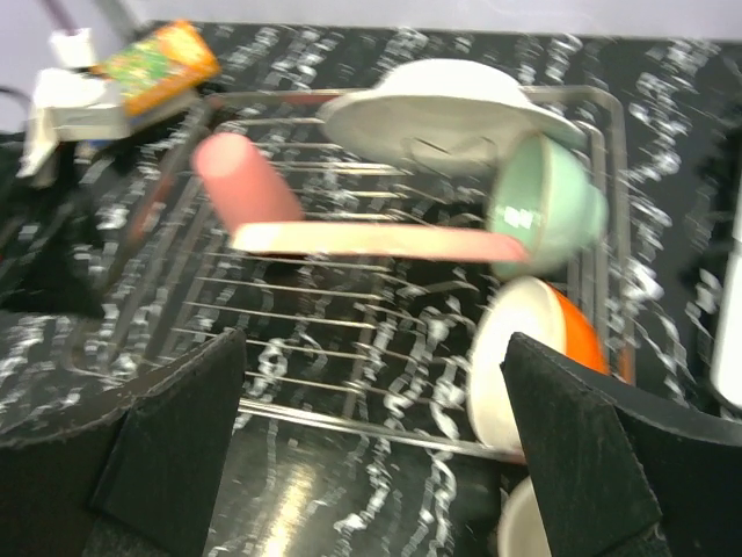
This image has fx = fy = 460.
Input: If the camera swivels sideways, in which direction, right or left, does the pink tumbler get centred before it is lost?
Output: Left
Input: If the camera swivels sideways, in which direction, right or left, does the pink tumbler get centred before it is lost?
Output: Left
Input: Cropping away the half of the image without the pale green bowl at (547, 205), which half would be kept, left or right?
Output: Right
